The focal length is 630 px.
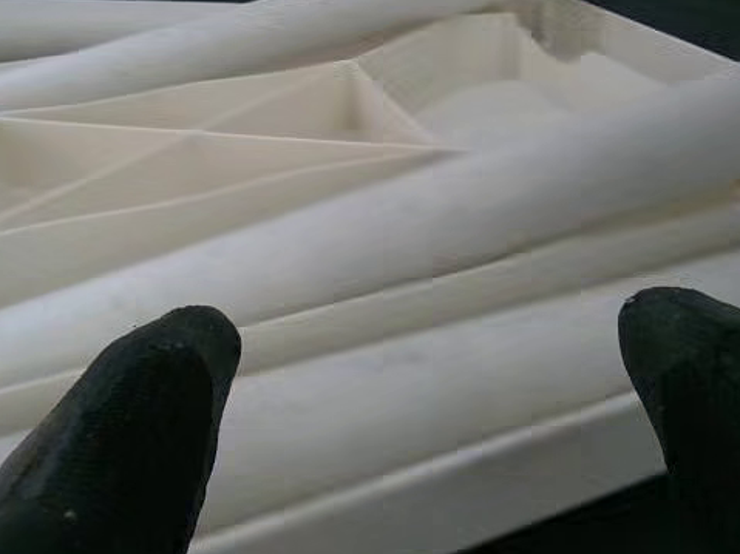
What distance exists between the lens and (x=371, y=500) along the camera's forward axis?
13.3 centimetres

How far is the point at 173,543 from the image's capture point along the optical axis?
0.078 meters

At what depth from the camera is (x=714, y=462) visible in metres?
0.074

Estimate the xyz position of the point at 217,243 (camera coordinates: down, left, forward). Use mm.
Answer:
(-8, 36, 152)

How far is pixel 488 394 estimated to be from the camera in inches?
5.60

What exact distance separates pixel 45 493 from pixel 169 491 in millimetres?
18

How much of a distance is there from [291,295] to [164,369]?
0.070m

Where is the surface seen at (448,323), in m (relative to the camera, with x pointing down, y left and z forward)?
(0.011, -0.019, 0.152)

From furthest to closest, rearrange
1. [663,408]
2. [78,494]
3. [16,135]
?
[16,135] > [663,408] > [78,494]

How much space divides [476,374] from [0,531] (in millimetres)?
104

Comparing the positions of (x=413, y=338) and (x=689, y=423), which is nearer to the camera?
(x=689, y=423)

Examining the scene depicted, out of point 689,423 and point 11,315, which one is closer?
point 689,423

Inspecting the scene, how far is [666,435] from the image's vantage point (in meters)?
0.086

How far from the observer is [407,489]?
0.135 meters

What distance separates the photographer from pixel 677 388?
0.082 meters

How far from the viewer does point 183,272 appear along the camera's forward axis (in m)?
0.148

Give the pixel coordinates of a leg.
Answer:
(399,230)

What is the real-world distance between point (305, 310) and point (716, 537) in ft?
0.320
